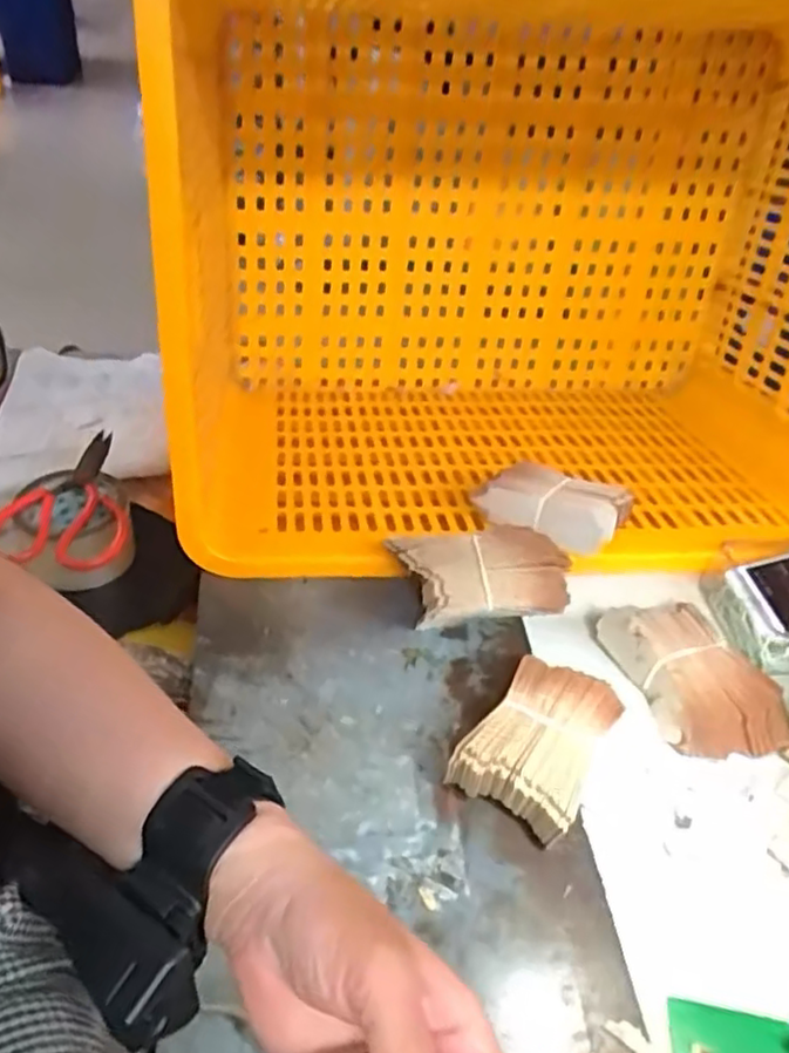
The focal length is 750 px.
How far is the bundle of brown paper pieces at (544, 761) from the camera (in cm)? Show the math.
Edges: (591, 676), (505, 808)
Physical size: about 10.4 cm
Size in pixels = sqrt((591 - 505)^2 + (808 - 676)^2) = 158 px
Distance from the camera = focal length * physical size / size in pixels = 750 * 10.4 / 158 = 49.4 cm
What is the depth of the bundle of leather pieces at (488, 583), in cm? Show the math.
Edges: (408, 571), (564, 552)
Physical size: about 12.1 cm
Size in pixels = sqrt((564 - 408)^2 + (571 - 552)^2) = 157 px
Distance from the camera = focal length * physical size / size in pixels = 750 * 12.1 / 157 = 57.8 cm
